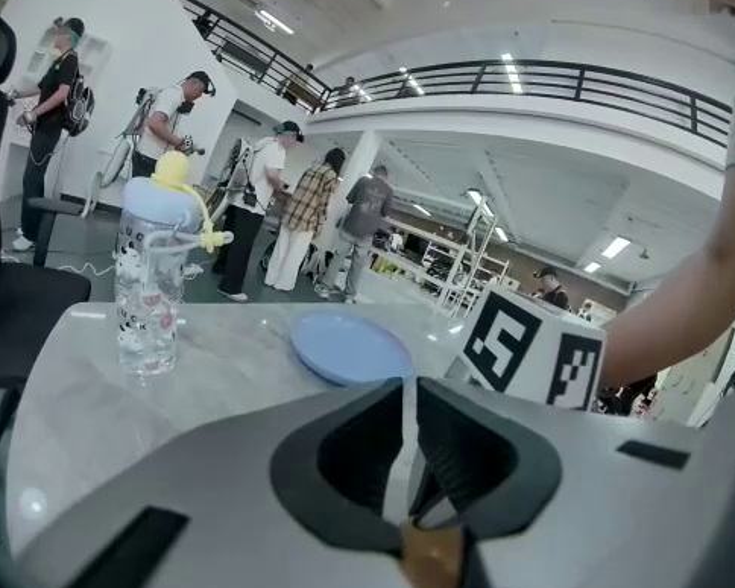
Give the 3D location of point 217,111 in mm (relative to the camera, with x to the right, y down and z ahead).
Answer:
(-2108, -2299, 2306)

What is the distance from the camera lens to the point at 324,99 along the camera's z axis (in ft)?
13.568

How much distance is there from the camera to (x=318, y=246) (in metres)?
3.360

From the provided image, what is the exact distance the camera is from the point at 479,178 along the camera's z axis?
334.7 centimetres

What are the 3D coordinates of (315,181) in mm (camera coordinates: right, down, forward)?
(-590, -1179, 2289)

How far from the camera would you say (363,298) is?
3337mm

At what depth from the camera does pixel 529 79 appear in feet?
5.028

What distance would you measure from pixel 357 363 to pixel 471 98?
9.141 ft

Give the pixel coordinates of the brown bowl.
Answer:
(435,572)

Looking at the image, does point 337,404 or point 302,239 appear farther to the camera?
point 302,239

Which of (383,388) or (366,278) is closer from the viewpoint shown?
(383,388)

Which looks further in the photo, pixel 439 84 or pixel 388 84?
pixel 388 84

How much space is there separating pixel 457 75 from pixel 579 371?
3.724m

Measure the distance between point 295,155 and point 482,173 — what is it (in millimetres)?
3919

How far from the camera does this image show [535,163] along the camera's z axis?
84.03 inches

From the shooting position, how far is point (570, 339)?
0.295 ft

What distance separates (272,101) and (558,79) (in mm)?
4758

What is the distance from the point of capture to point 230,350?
0.339m
